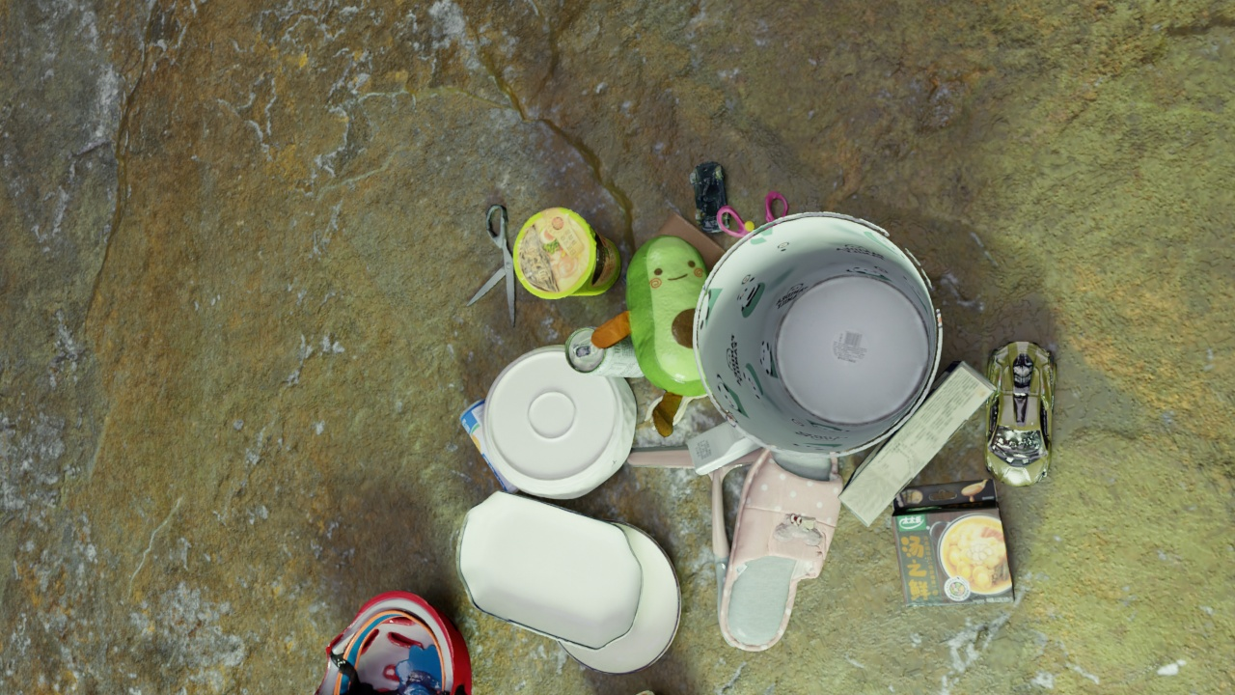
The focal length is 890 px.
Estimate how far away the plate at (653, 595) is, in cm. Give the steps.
Endpoints: (650, 535), (593, 669)
Physical span ≈ 18.5 cm
Span in pixels = √((650 − 593)² + (669 − 535)²) = 146 px
Depth = focal length × physical span / span in pixels = 890 × 18.5 / 146 = 112.8 cm
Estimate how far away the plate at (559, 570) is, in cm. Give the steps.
Endpoints: (458, 542), (638, 599)
Physical span ≈ 24.0 cm
Span in pixels = √((638 − 458)² + (599 − 542)²) = 189 px
Depth = focal length × physical span / span in pixels = 890 × 24.0 / 189 = 113.0 cm
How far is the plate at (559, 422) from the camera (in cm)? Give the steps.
Endpoints: (481, 422), (636, 422)
Physical span ≈ 20.0 cm
Span in pixels = 636 − 481 = 155 px
Depth = focal length × physical span / span in pixels = 890 × 20.0 / 155 = 114.8 cm
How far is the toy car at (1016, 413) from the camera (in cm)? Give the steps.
Endpoints: (1021, 341), (1018, 486)
Physical span ≈ 15.6 cm
Span in pixels = √((1021 − 1018)² + (486 − 341)²) = 145 px
Depth = focal length × physical span / span in pixels = 890 × 15.6 / 145 = 95.8 cm
